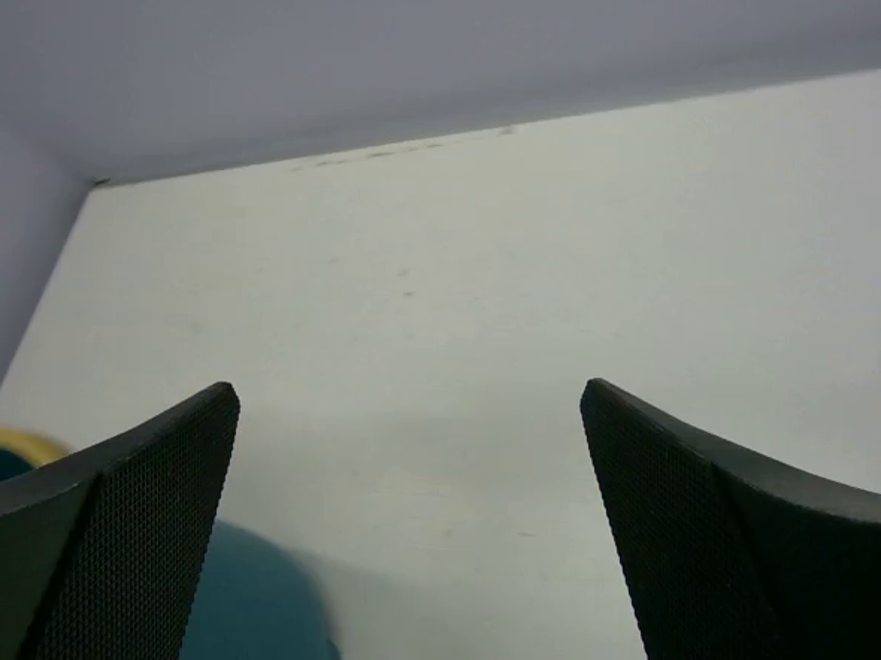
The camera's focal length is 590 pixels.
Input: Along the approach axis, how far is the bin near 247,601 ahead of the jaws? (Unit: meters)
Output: 0.042
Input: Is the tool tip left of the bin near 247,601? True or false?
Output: false
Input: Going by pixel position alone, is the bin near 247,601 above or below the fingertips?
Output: below
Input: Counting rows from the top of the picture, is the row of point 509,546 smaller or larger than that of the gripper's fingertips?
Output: larger
